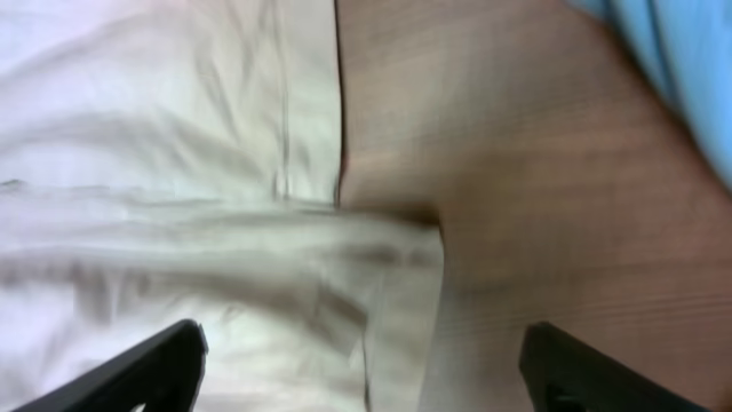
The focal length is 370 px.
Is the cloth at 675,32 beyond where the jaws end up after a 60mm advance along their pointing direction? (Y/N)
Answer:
Y
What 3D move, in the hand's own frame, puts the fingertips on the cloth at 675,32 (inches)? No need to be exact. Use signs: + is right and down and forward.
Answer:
+4, -3, +3
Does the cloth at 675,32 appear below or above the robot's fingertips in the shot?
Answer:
above
